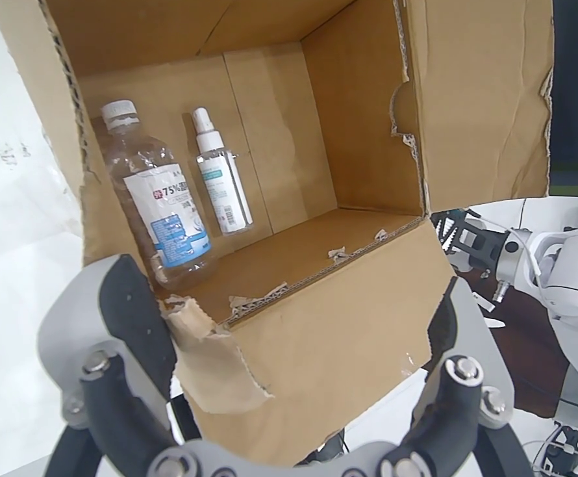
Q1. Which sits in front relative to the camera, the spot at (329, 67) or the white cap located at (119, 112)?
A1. white cap located at (119, 112)

